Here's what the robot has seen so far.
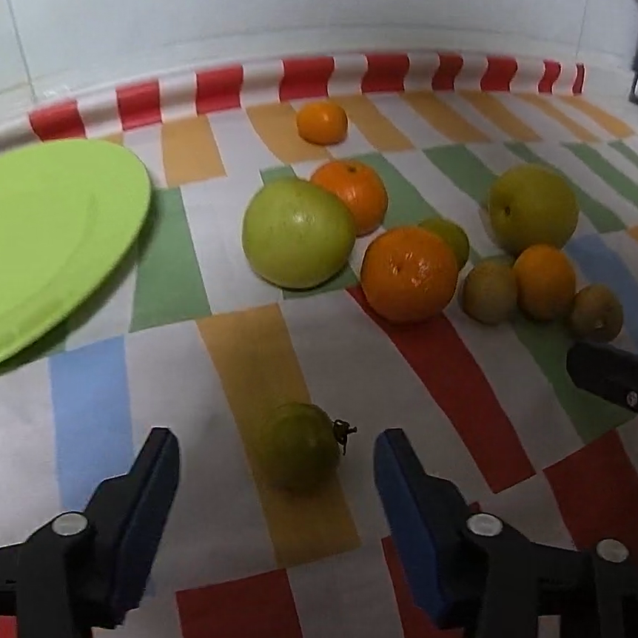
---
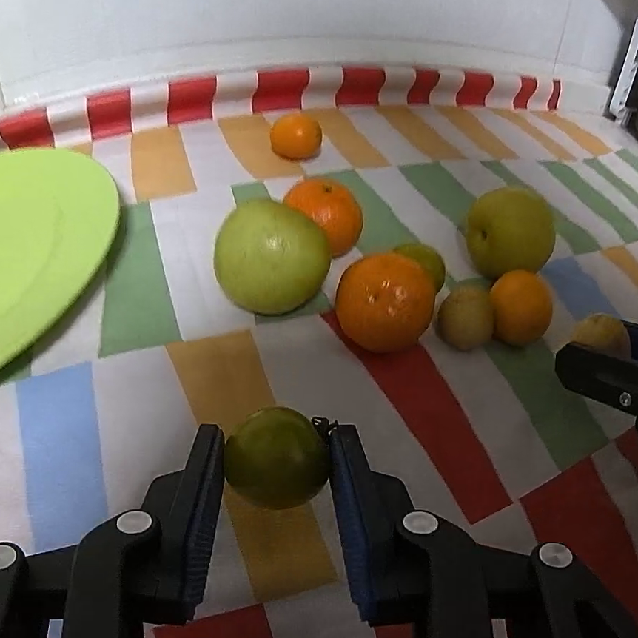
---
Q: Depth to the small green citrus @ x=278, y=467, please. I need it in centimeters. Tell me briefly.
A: Depth: 10.5 centimeters.
